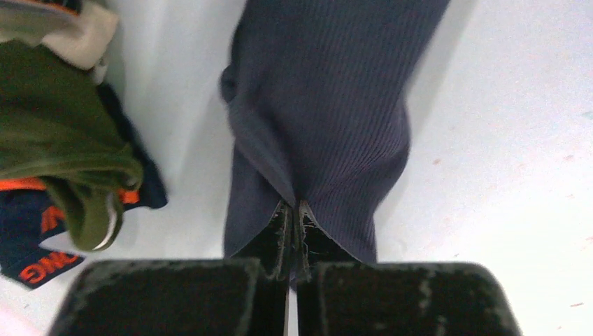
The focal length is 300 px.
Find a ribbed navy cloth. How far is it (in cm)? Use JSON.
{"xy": [326, 52], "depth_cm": 13.1}
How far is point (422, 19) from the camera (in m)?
0.117
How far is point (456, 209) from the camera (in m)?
0.149
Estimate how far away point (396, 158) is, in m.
0.145
